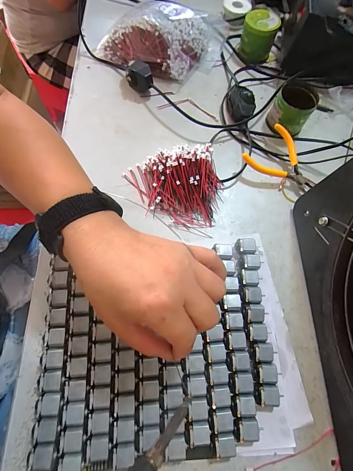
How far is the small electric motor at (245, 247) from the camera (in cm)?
31.1
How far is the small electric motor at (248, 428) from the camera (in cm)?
24.1
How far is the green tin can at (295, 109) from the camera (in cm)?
37.5
